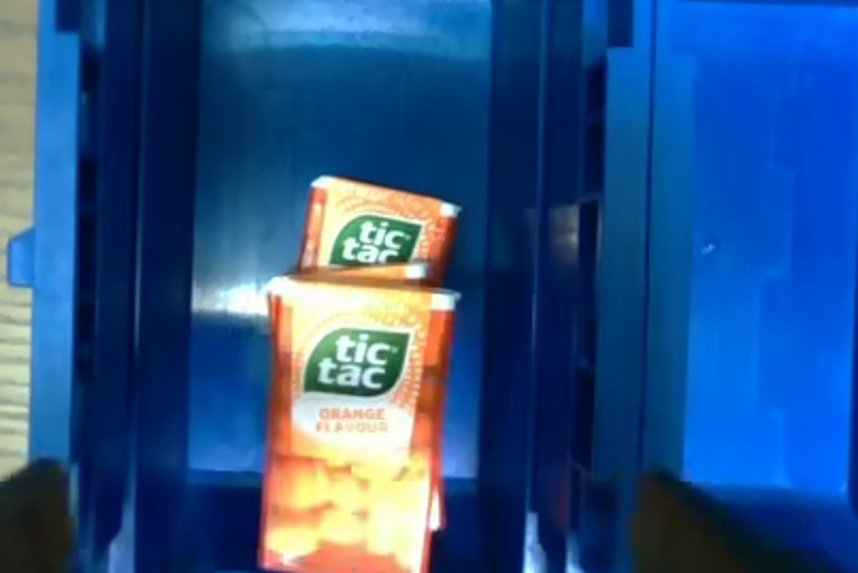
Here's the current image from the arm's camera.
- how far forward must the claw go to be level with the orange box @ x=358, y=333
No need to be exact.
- The forward offset of the orange box @ x=358, y=333 from the gripper's fingertips along the gripper's axis is 0.05 meters.
